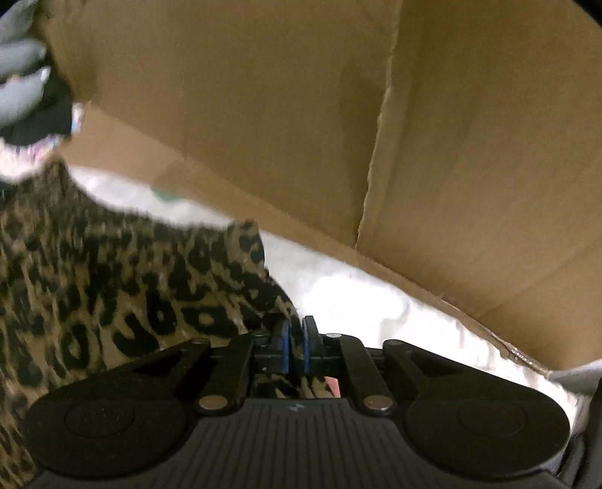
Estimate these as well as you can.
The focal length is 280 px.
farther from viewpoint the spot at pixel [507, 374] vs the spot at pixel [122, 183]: The spot at pixel [122, 183].
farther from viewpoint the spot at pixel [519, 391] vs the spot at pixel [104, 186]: The spot at pixel [104, 186].
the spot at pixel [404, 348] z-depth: 3.4 in.
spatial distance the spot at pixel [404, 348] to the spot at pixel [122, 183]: 12.0 in.
